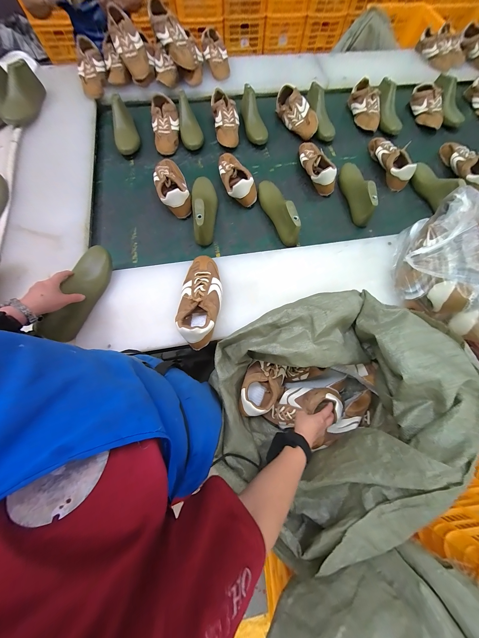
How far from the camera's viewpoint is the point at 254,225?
0.715 metres

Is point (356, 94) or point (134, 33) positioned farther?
point (356, 94)

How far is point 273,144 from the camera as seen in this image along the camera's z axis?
860 mm

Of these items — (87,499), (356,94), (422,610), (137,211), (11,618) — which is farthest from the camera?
(356,94)

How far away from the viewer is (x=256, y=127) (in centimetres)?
78.4

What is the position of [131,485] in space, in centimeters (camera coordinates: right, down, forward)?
(-9.0, 13.9, 16.9)

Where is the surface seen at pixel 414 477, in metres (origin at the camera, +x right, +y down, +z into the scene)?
(0.262, 0.239, 0.305)

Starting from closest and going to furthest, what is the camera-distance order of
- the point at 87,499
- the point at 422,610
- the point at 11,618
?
the point at 11,618 → the point at 87,499 → the point at 422,610

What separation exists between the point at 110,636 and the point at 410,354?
48.8cm

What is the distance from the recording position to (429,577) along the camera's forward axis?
0.384m

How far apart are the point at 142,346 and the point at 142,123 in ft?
2.982

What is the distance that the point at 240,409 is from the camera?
554 millimetres

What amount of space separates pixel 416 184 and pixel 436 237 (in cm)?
45.7

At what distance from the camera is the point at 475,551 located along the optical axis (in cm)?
48.9

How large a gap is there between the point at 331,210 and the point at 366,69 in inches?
36.11

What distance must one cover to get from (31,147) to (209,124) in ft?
2.123

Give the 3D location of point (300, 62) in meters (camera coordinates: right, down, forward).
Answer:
(0.282, -1.194, 0.945)

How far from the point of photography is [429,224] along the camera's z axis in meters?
0.505

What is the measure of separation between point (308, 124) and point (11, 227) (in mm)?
1089

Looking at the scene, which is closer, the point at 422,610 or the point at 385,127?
the point at 422,610

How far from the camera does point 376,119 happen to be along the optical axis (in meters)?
0.873

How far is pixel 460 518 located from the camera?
1.935 ft

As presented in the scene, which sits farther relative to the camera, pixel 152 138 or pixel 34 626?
pixel 152 138
